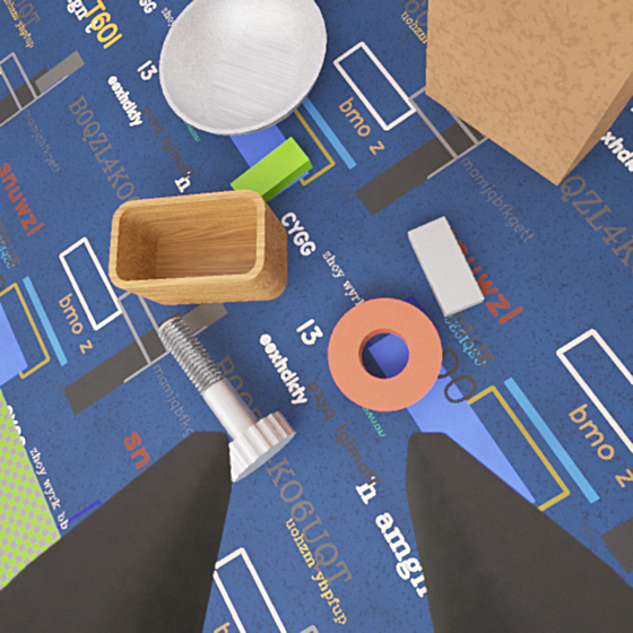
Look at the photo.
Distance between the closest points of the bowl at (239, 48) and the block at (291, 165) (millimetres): 13
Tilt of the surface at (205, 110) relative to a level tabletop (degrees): 40
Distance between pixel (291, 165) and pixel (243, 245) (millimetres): 67
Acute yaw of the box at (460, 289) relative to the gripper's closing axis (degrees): 69
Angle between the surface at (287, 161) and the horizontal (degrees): 0
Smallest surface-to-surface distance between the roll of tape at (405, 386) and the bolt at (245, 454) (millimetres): 39
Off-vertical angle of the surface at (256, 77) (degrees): 90
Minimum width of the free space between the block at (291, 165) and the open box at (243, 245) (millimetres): 7
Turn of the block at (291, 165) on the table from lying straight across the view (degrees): 35
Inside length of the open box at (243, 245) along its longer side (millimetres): 96
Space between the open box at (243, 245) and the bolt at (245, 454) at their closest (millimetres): 15
